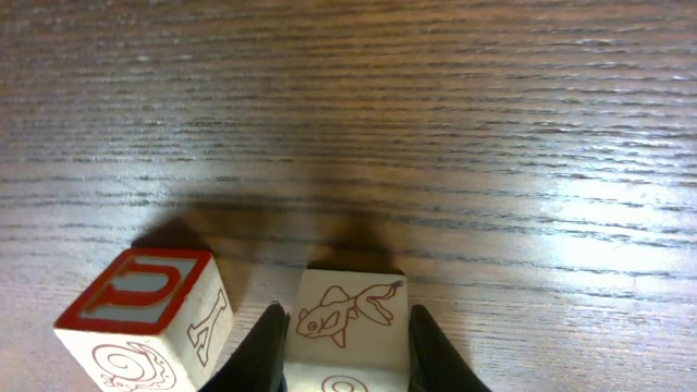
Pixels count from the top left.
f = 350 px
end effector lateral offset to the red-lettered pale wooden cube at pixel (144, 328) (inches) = left by 1.9
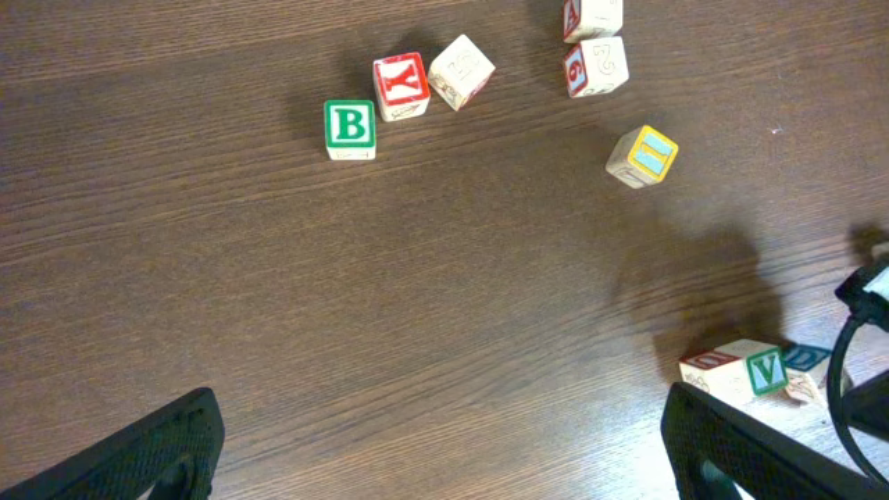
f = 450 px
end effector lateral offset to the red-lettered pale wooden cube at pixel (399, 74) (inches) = left by 1.1
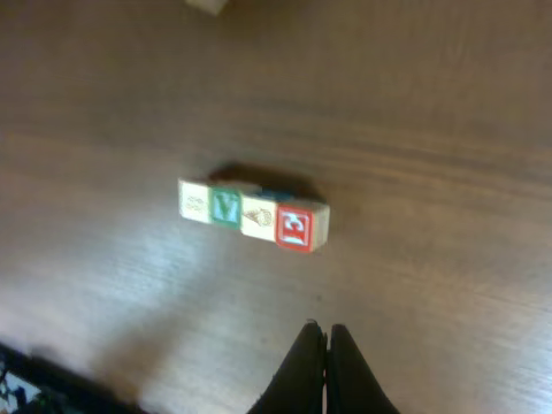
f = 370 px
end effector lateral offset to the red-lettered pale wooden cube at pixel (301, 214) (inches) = left by 0.6
